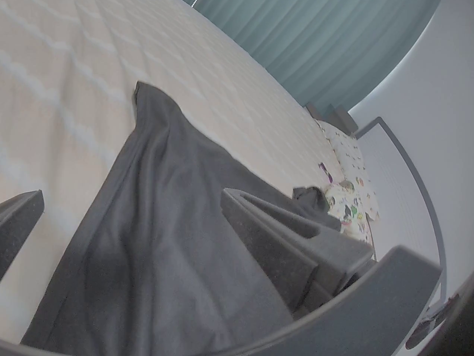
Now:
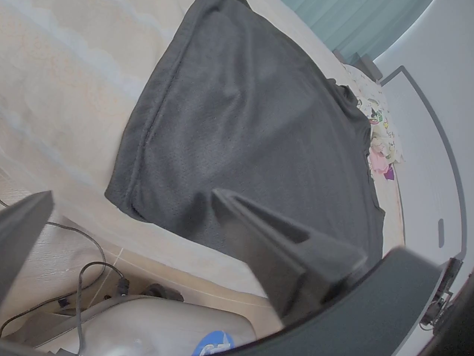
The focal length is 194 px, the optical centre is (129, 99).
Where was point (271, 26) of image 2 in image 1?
[226, 164]
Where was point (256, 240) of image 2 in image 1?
on the gripper
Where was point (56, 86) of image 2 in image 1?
out of view
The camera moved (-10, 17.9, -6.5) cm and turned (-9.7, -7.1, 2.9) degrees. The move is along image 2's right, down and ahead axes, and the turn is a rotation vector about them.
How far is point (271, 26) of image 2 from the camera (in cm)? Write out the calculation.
In image 1: (226, 164)
Lens distortion: too large to triangulate
Estimated depth ≈ 30.2 cm
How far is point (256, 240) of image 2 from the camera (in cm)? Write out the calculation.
In image 1: it moves with the camera, so can't triangulate
Estimated depth ≈ 5.6 cm
